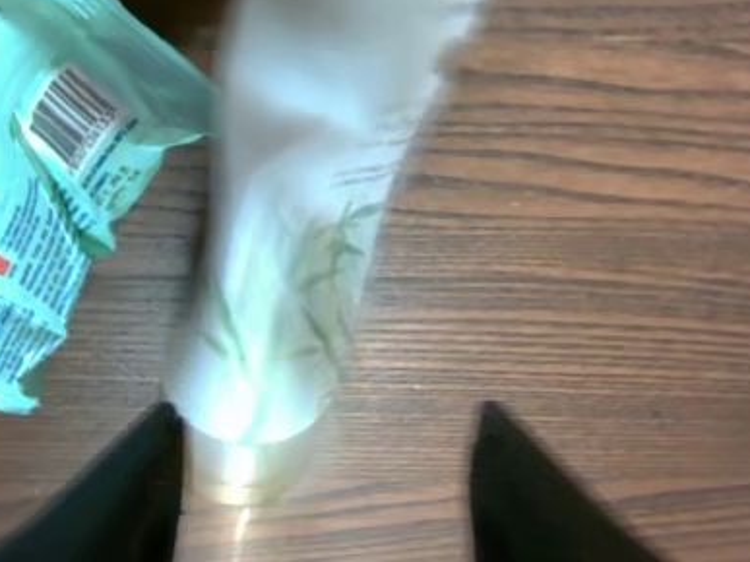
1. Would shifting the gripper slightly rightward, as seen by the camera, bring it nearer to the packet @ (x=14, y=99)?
no
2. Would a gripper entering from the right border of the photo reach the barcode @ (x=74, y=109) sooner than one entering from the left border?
no
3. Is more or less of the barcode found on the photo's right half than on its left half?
less
